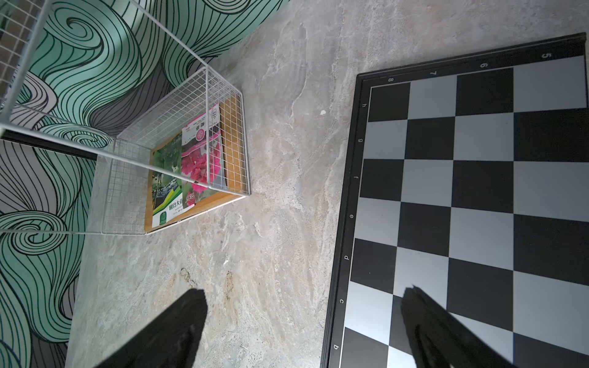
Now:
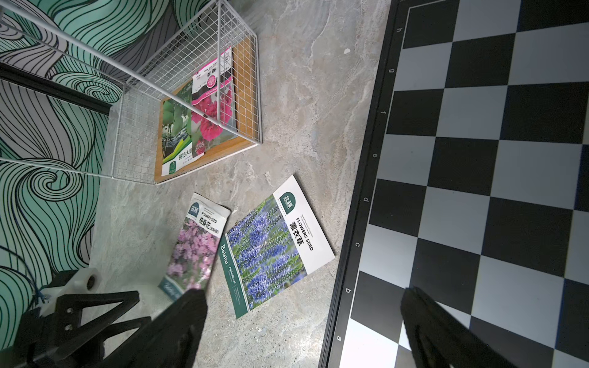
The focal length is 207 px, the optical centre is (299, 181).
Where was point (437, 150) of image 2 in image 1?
[403, 214]
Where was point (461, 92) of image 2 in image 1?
[418, 163]
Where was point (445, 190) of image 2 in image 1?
[412, 251]
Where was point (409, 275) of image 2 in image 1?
[389, 331]
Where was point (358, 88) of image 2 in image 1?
[334, 147]
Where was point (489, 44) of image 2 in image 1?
[436, 124]
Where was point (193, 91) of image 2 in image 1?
[183, 143]
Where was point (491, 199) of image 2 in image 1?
[450, 259]
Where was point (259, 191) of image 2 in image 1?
[250, 241]
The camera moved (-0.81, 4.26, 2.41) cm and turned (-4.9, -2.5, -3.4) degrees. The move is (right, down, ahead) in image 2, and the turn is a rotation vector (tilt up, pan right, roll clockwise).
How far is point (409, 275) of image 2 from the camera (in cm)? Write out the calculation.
Match in image 1: (389, 331)
Lens distortion: small, but non-square pixels can throw off triangulation
Depth by eye ≈ 16.8 cm
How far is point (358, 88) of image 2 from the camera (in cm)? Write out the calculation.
Match in image 1: (334, 147)
Lens distortion: small, but non-square pixels can throw off triangulation
Depth by eye ≈ 25.9 cm
